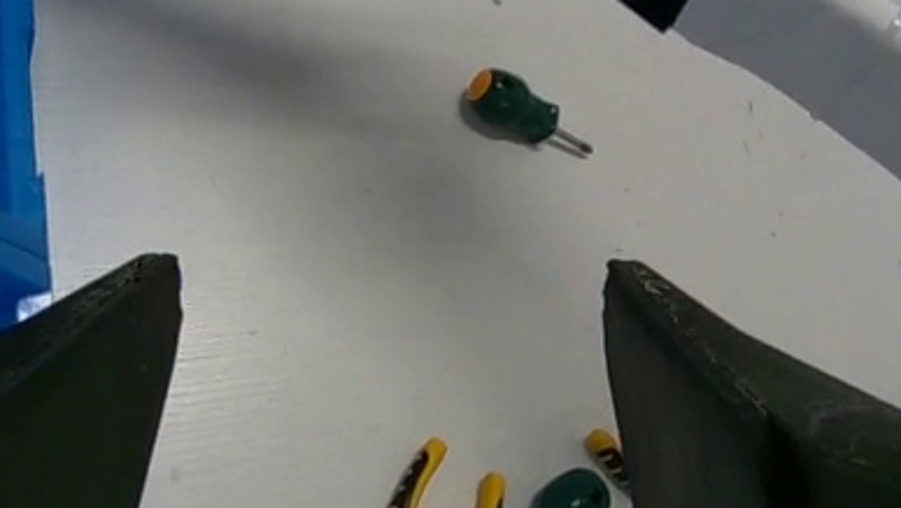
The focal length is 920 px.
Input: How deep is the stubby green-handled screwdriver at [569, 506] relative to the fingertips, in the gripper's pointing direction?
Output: 3.4 in
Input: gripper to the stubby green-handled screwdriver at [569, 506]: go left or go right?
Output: Right
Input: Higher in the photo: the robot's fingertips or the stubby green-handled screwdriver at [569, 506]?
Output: The robot's fingertips
